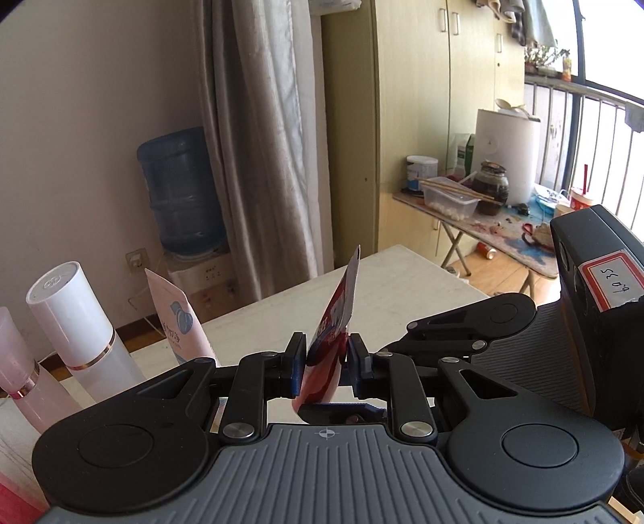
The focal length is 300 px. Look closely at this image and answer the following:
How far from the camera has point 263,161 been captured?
2.031 ft

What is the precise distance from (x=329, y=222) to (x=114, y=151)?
2.702 feet

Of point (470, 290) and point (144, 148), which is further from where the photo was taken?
point (144, 148)

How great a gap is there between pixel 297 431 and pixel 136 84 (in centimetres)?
106.8

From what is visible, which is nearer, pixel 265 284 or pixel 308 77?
pixel 308 77

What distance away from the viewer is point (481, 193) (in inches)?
29.18

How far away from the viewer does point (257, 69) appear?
0.482 meters

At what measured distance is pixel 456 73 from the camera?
83.3cm

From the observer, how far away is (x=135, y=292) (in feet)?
3.290

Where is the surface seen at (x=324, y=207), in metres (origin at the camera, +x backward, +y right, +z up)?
(-1.070, -0.013, 0.236)

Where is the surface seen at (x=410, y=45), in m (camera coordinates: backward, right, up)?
(-0.697, 0.248, 0.686)

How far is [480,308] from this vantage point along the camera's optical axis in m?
0.164

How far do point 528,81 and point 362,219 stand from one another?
5.060 ft

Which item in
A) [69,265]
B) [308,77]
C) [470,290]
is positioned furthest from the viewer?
[308,77]

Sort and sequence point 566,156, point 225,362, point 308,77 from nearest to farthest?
point 225,362
point 308,77
point 566,156

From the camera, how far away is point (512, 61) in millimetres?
944

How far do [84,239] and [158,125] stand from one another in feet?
1.572

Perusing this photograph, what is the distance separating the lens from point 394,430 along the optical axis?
61 millimetres

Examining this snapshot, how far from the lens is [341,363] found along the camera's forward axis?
5.02 inches

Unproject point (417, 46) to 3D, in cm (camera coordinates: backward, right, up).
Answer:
(-70.9, 27.8, 70.0)

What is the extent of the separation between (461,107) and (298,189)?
0.754 m

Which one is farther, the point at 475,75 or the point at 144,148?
the point at 475,75

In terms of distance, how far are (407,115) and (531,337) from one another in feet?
2.908
